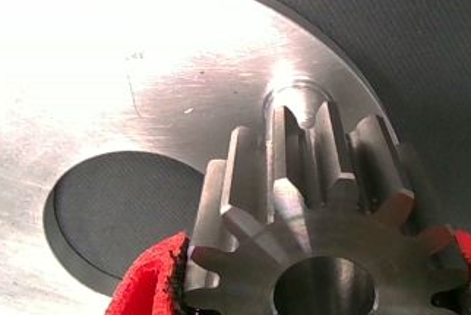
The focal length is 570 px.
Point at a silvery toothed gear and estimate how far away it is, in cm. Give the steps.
Position in the image: (323, 282)
Edge pixels: (216, 311), (414, 195)
Size in pixels = sqrt((414 - 216)^2 + (311 - 195)^2) = 229 px
Actual size: about 3.3 cm
Depth = focal length * actual size / size in pixels = 570 * 3.3 / 229 = 8.2 cm
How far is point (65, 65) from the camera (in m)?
0.121
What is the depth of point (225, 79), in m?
0.123
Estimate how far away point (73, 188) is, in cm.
14.4
